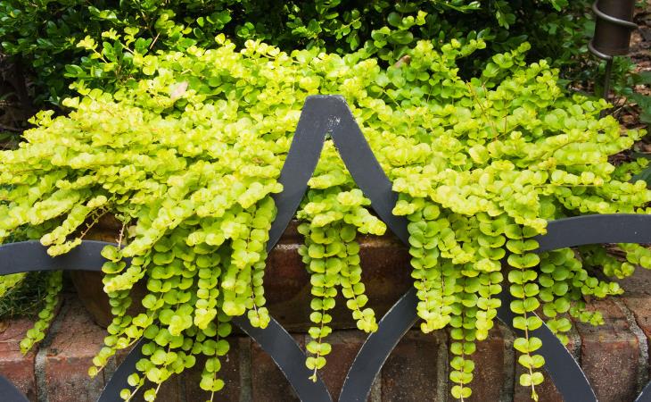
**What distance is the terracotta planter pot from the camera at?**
Approx. 106.4 cm.

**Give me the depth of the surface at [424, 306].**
Approx. 100.5 cm.

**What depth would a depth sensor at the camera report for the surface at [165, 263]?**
Approx. 102.0 cm.

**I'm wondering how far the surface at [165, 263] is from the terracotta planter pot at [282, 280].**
Approx. 12.6 cm.

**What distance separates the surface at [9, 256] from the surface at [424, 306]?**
Approx. 42.5 cm.

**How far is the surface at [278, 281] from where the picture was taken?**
Approx. 106.5 cm.

